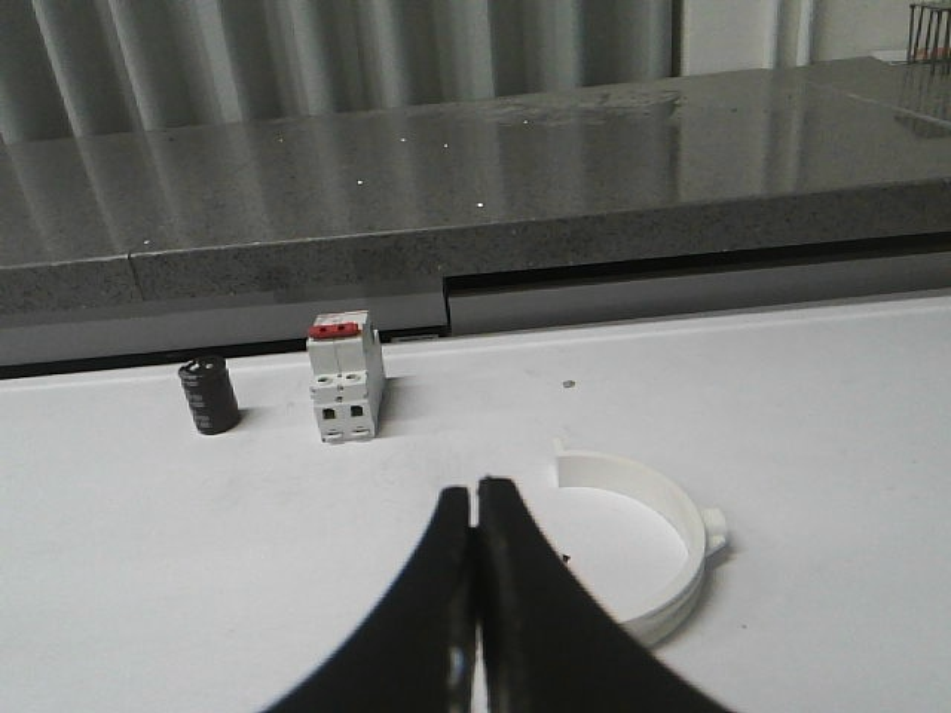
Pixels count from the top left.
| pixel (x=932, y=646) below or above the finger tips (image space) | below |
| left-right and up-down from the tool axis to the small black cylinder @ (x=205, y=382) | left 18cm, down 12cm |
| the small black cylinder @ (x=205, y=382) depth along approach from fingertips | 34cm |
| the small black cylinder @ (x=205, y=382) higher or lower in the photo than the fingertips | higher |
